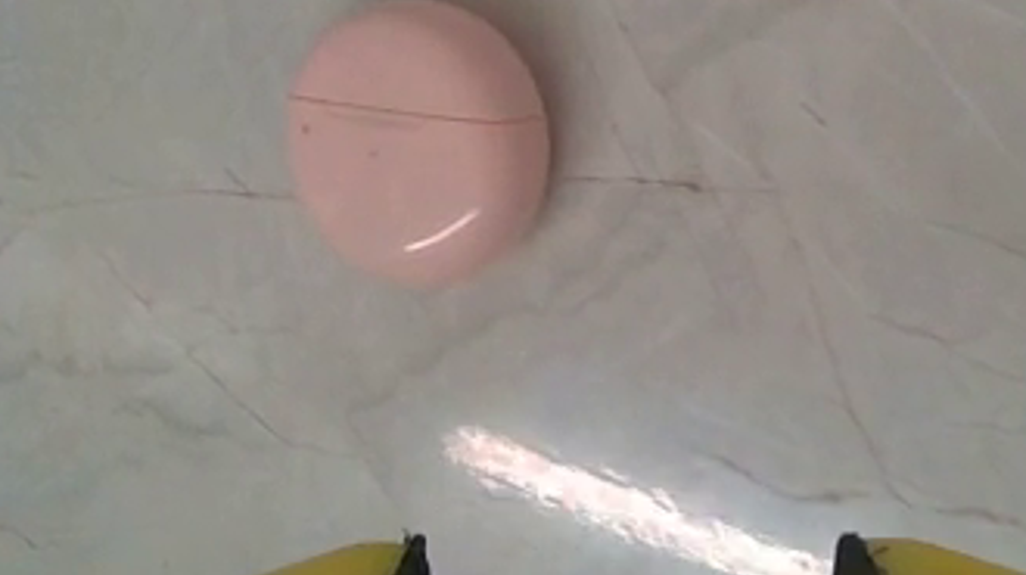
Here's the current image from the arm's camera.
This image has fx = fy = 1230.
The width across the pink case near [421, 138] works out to 4.6 centimeters.
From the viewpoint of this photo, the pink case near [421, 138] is 19.6 centimeters away.
